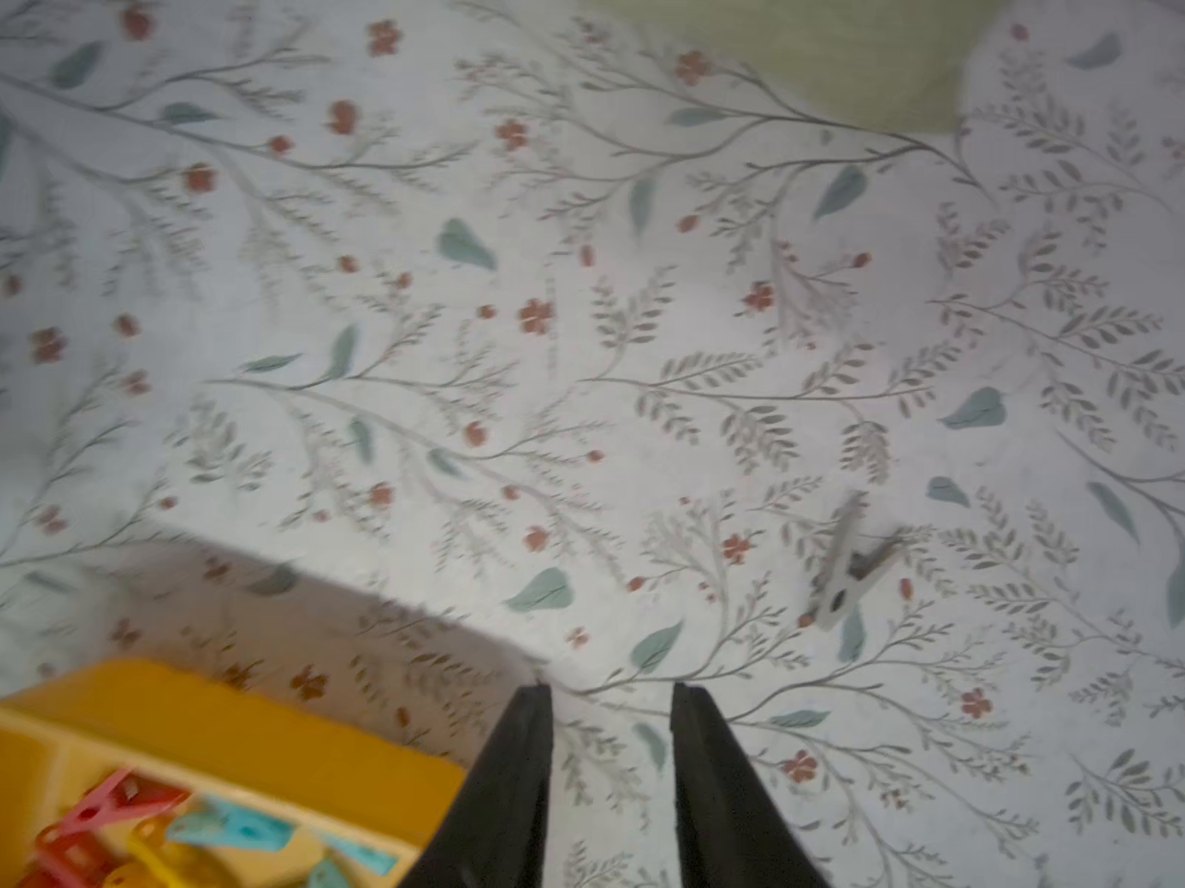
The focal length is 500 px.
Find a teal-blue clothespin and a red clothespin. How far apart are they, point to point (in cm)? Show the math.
Teal-blue clothespin: at (227, 824), depth ≈ 23.1 cm
Red clothespin: at (129, 797), depth ≈ 23.5 cm
Difference in the image plane ≈ 5.1 cm
Depth difference = 23.5 − 23.1 = 0.4 cm
Total distance = √(difference in the image plane² + depth difference²) = √(5.1² + 0.4²) = 5.1 cm
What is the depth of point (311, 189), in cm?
24.0
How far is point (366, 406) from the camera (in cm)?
24.3
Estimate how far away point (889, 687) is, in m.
0.244
